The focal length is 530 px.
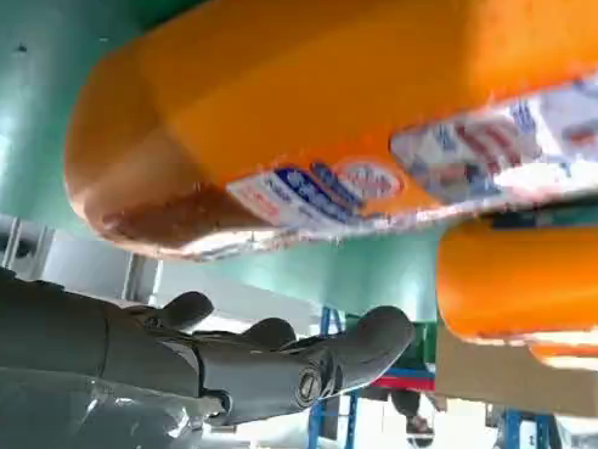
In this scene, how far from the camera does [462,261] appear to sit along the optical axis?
0.994 ft

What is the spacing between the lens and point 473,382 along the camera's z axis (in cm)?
78.0

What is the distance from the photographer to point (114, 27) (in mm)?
180

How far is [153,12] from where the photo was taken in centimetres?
17.0

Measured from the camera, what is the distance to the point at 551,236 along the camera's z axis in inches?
10.76

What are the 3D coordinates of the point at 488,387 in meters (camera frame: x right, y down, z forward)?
(0.267, 0.231, 0.767)

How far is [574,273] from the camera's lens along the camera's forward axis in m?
0.260

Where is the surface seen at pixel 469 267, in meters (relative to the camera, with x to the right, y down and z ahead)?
(0.095, 0.023, 0.299)

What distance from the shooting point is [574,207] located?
11.23 inches

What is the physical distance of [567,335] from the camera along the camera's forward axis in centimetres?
28.5

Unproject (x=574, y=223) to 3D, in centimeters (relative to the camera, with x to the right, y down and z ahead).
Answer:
(13.8, -0.1, 27.1)

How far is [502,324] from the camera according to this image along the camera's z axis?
29.5cm
